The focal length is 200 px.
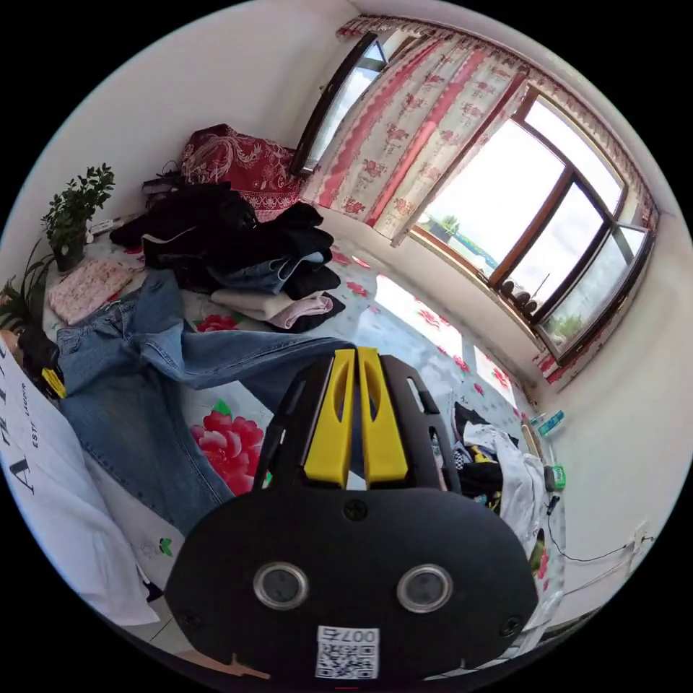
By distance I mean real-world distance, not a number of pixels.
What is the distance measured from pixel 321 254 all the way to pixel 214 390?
0.61 m

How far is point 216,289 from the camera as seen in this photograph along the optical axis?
69.4 cm

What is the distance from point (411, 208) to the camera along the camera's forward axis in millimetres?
1403

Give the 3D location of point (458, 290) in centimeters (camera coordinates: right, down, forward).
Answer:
(104.7, -58.1, 165.0)

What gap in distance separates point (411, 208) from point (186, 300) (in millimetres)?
1745

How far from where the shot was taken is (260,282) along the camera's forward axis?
0.59 meters

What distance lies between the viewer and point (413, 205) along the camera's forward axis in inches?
54.31

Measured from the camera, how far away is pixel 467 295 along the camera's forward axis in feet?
5.36

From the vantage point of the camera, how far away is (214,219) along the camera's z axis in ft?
1.80

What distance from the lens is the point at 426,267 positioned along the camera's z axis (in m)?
1.68

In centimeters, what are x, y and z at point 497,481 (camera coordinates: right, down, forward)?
(49.4, 41.9, 46.4)

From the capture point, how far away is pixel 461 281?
1.59 m

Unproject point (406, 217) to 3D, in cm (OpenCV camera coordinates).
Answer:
(52.6, -117.5, 147.1)

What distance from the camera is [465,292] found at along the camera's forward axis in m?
1.63

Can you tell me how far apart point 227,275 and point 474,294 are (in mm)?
1908
